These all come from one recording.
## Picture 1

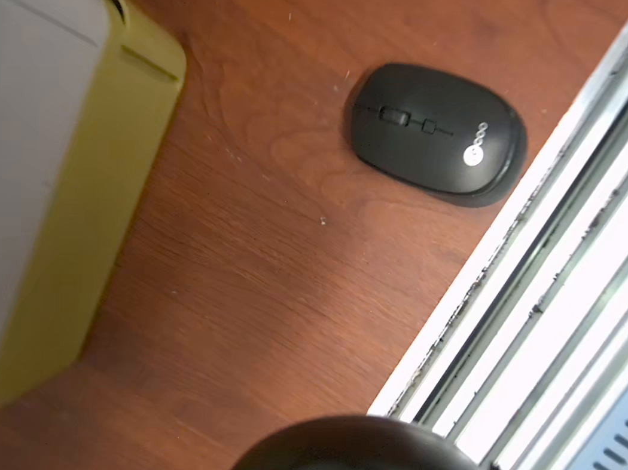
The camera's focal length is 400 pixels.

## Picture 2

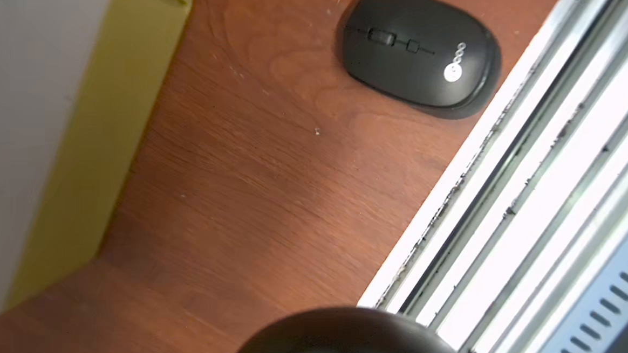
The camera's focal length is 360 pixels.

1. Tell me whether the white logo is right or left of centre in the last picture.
right
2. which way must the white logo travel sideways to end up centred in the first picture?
left
